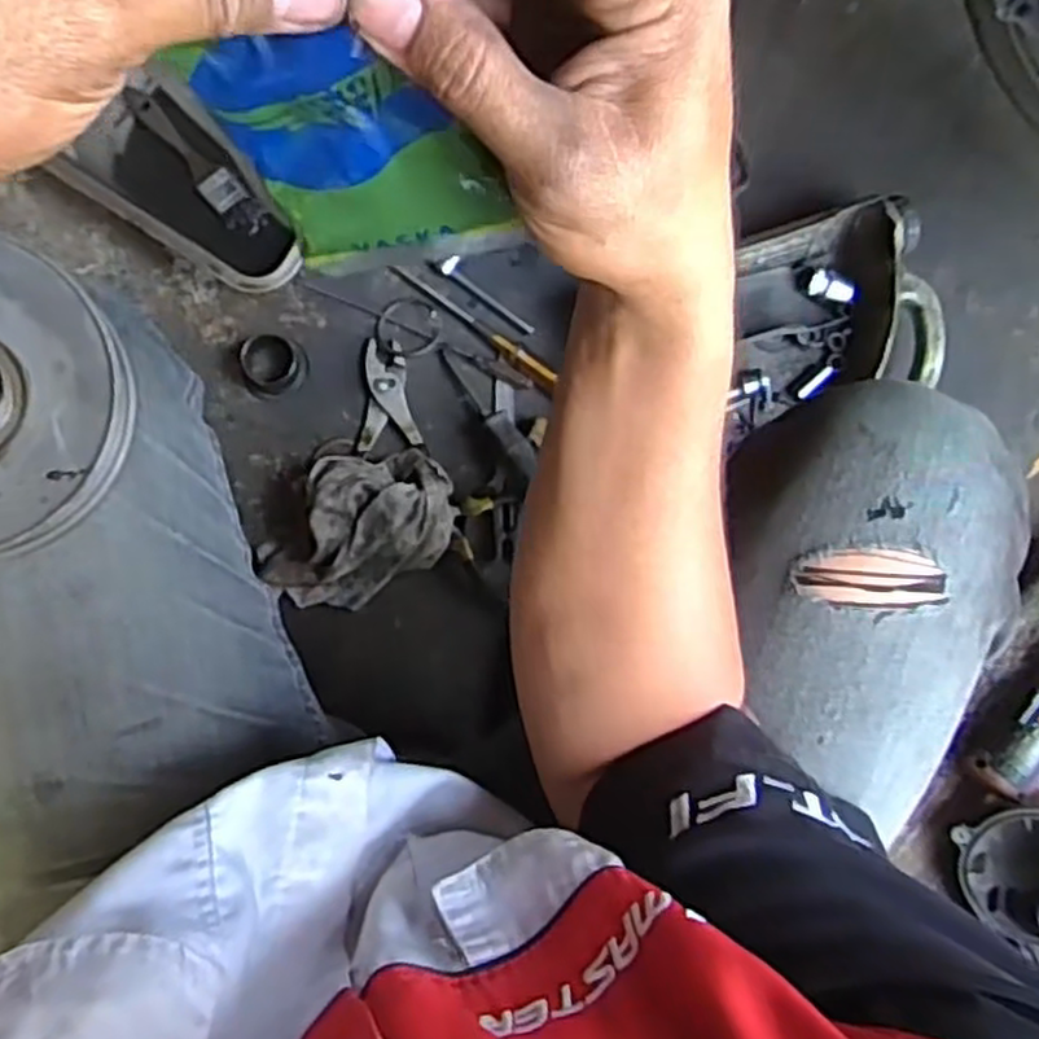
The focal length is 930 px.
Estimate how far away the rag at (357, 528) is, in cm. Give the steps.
Edge pixels: (259, 547), (450, 546)
Physical span ≈ 16.3 cm
Span in the image = √((450 − 259)² + (547 − 546)²) = 191 px
Distance from the camera = focal length × physical span / span in the image = 930 × 16.3 / 191 = 79.4 cm
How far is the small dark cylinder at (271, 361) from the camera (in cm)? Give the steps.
Edge pixels: (236, 363), (307, 363)
Physical span ≈ 6.3 cm
Span in the image = 307 − 236 = 71 px
Distance from the camera = focal length × physical span / span in the image = 930 × 6.3 / 71 = 82.5 cm
